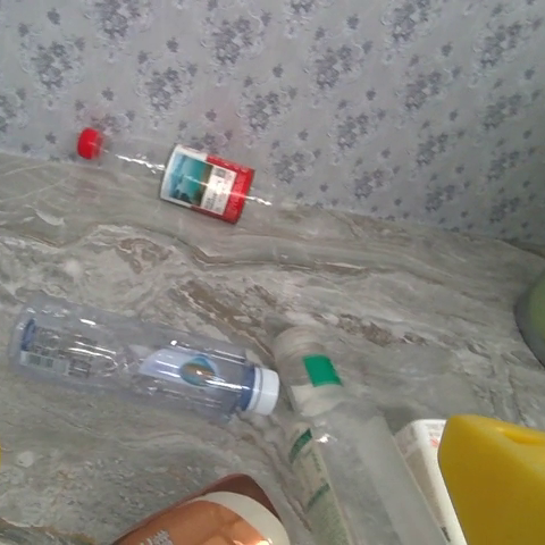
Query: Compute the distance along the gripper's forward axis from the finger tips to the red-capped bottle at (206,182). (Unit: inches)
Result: 15.3 inches
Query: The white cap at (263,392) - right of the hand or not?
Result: yes
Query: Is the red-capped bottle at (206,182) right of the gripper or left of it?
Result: left
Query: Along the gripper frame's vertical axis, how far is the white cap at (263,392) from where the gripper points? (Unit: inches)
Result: down: 5.3 inches
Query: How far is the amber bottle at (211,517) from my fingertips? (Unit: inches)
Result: 6.1 inches
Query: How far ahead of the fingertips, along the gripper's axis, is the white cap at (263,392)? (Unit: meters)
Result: 0.173 meters
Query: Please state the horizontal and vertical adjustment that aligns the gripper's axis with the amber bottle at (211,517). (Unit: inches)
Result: left: 0.1 inches, down: 5.3 inches
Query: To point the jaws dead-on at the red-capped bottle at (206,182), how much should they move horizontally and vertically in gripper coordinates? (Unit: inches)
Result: left: 0.4 inches, down: 1.7 inches
